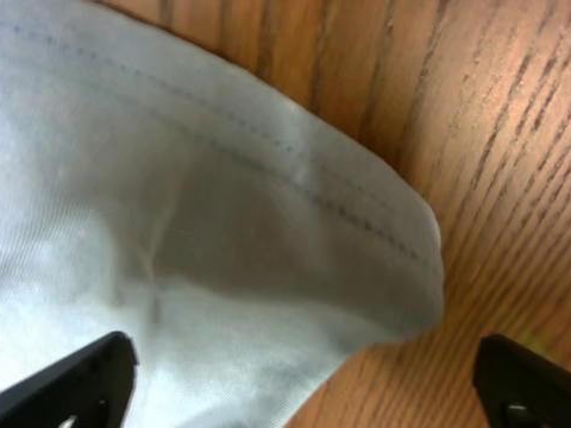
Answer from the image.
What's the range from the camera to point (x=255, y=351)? 0.121 m
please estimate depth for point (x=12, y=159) 0.092 m
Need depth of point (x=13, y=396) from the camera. 0.064 m
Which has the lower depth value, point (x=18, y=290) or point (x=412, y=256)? point (x=412, y=256)
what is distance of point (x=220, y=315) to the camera 0.113 m
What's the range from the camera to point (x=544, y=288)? 0.105 m
